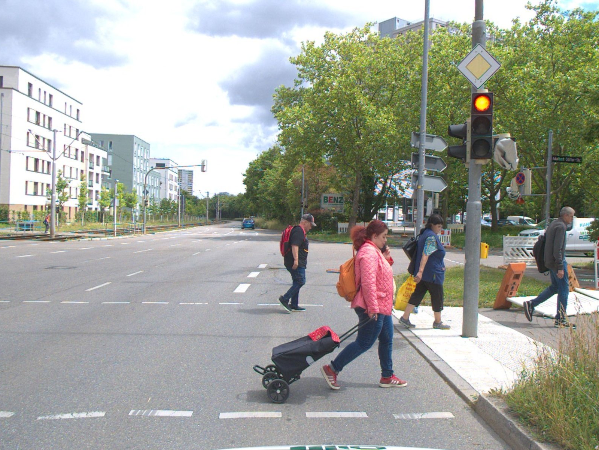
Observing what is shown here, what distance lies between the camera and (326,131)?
145 ft

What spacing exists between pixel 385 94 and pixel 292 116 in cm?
1181

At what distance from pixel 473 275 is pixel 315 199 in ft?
147

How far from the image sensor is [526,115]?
3365cm

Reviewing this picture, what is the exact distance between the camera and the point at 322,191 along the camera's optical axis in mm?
59461

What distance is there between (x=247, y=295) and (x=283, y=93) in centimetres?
3325

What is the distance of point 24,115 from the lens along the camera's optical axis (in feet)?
241

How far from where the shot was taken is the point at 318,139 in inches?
1663

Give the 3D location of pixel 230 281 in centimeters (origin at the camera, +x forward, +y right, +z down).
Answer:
(1444, -164, 128)

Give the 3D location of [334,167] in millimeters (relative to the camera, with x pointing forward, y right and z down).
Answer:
(54149, 3154, -4874)

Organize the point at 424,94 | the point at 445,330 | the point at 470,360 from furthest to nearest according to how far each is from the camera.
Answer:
the point at 424,94
the point at 445,330
the point at 470,360

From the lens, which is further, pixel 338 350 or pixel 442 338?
pixel 442 338

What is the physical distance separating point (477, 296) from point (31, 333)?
7818 mm

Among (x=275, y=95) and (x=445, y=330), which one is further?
(x=275, y=95)

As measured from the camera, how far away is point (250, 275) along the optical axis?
52.1ft

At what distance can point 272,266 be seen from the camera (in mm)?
19090

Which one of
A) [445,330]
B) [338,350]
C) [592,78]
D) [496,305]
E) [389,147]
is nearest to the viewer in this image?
[338,350]

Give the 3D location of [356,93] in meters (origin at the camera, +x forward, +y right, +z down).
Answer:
(40.74, 3.84, -8.44)

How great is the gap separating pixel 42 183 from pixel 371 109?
55.3 meters

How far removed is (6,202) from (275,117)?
135ft

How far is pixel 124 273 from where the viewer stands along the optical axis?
16224 mm

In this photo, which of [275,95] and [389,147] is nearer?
[275,95]

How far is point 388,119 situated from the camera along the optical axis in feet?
130
